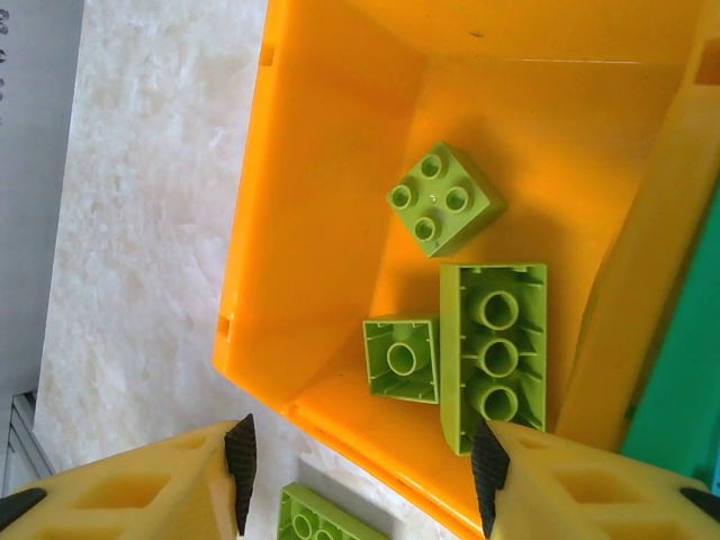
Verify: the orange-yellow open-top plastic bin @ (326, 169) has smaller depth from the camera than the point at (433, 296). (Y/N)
Y
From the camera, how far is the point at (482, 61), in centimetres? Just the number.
17.0
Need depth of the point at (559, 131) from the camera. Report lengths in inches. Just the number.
6.1
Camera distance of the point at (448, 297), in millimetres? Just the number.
150
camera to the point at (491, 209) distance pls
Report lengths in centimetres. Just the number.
15.7
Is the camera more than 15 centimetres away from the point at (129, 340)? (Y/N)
Y
